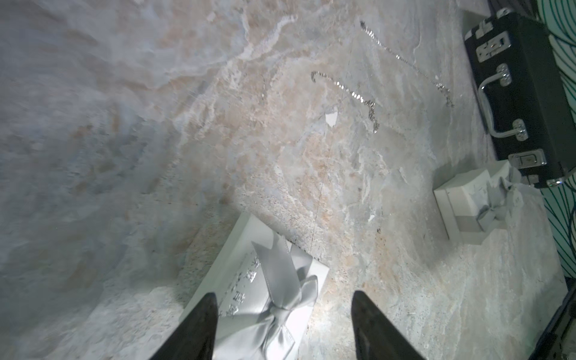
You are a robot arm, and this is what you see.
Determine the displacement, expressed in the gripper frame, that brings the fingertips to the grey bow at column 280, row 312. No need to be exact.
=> left 0 cm / down 4 cm / forward 2 cm
